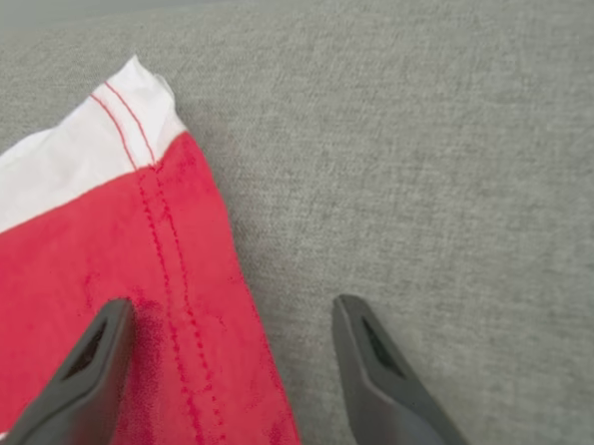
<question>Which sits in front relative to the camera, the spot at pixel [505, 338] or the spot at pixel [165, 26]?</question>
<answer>the spot at pixel [505, 338]</answer>
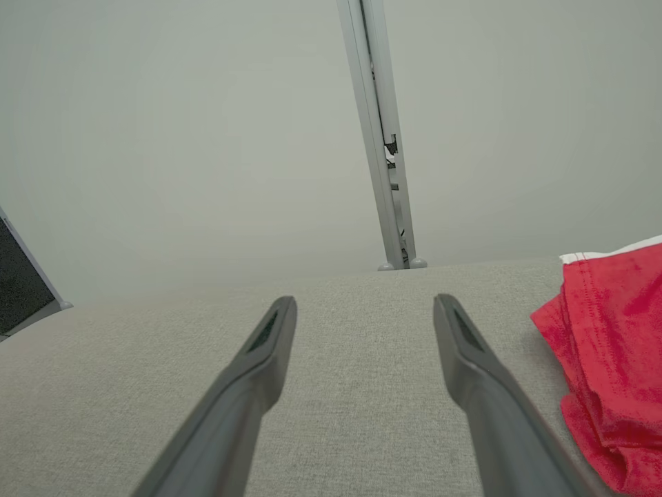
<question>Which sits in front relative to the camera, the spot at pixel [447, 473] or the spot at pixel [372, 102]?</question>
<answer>the spot at pixel [447, 473]</answer>
